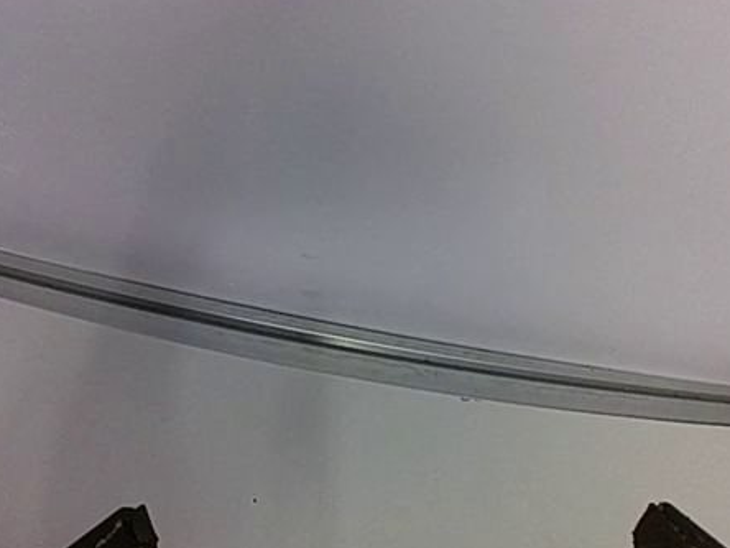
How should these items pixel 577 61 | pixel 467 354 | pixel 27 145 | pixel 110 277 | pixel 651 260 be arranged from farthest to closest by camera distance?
pixel 467 354
pixel 110 277
pixel 651 260
pixel 27 145
pixel 577 61

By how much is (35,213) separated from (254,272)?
0.477ft

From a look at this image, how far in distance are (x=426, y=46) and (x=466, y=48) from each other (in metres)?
0.016

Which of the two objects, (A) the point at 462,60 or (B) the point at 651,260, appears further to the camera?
(B) the point at 651,260

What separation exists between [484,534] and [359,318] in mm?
159

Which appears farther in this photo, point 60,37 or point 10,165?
point 10,165

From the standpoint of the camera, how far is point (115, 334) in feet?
1.020

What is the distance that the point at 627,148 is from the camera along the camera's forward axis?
0.810 ft

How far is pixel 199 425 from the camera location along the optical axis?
11.56 inches

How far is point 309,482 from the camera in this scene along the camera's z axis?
0.951 ft

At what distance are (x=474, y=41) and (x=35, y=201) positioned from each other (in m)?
0.265

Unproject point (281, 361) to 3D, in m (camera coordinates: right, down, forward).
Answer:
(-0.050, 0.053, 0.334)

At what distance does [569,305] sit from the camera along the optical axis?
34.8 centimetres

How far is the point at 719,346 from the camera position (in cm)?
38.1

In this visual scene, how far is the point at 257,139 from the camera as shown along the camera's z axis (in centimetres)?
26.0

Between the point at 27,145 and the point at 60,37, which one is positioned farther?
the point at 27,145

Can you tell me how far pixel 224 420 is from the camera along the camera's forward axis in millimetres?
299

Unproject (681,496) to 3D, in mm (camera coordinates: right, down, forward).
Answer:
(224, 161, 336)

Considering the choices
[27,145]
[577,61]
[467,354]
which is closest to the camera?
[577,61]

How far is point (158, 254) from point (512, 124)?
220mm

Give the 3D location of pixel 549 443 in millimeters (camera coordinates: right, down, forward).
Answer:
(119, 111, 340)

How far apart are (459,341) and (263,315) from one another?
135 millimetres

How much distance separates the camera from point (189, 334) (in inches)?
13.13
